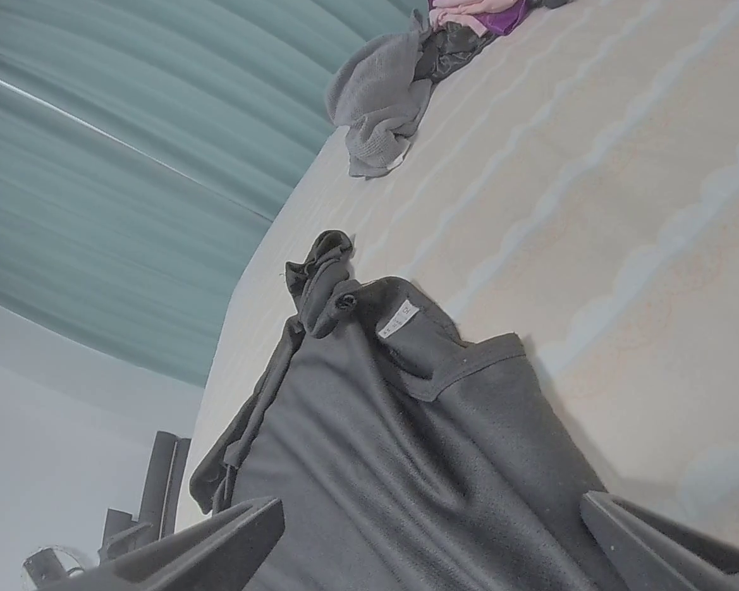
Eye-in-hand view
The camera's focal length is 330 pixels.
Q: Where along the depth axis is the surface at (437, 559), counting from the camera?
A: About 11.7 cm from the camera.
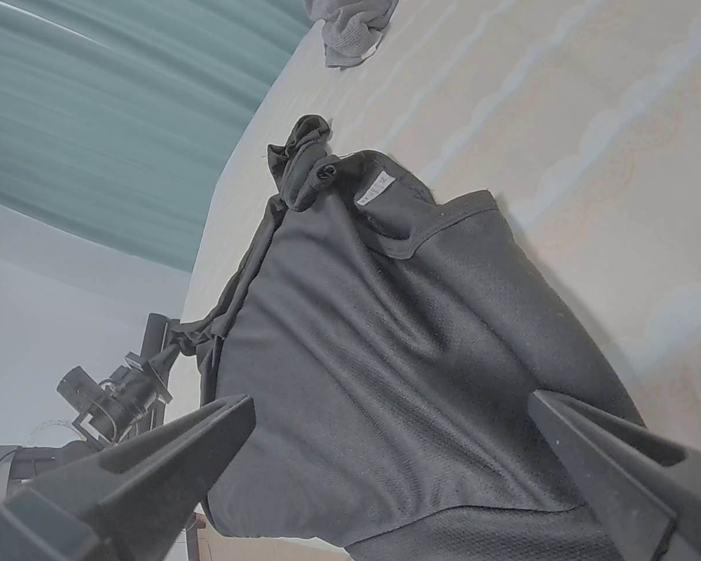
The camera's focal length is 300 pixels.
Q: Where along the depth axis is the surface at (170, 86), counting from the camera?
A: About 134.0 cm from the camera.
